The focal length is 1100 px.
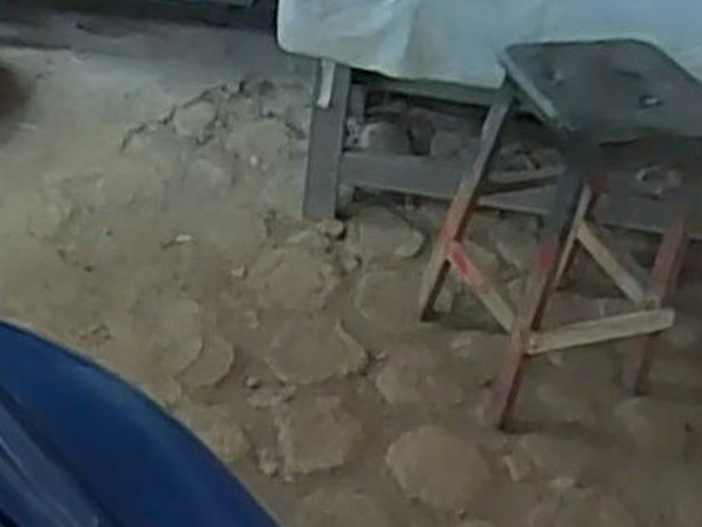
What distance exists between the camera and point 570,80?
1.665 metres

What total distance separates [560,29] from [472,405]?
0.645 meters

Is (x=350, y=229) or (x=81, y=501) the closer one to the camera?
(x=81, y=501)

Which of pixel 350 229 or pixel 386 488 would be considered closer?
pixel 386 488

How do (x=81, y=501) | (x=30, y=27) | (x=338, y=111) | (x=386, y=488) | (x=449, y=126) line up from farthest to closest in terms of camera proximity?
(x=30, y=27)
(x=449, y=126)
(x=338, y=111)
(x=386, y=488)
(x=81, y=501)

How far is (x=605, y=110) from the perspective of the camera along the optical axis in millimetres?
1606

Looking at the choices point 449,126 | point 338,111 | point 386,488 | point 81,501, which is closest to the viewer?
point 81,501

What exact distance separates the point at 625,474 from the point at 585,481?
0.072 metres

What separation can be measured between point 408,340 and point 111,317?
552 mm

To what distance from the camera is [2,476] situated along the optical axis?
0.651 m

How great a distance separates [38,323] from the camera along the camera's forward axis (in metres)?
1.978

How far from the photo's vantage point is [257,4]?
2.438m

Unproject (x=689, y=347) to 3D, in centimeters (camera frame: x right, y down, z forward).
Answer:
(60.2, 15.1, 202.6)

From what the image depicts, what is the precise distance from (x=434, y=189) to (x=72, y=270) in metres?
0.735

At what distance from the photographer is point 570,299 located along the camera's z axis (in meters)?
2.097

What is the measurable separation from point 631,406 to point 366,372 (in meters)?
0.461

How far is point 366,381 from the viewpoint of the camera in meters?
1.945

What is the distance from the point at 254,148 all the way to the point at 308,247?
0.348 metres

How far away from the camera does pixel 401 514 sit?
1751mm

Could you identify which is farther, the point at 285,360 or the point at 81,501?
the point at 285,360

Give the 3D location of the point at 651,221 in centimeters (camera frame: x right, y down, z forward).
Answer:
(58.1, -8.1, 220.5)

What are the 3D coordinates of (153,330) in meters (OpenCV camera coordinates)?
(-0.365, 0.124, 2.008)

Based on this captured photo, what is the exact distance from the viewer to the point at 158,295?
207.8 cm
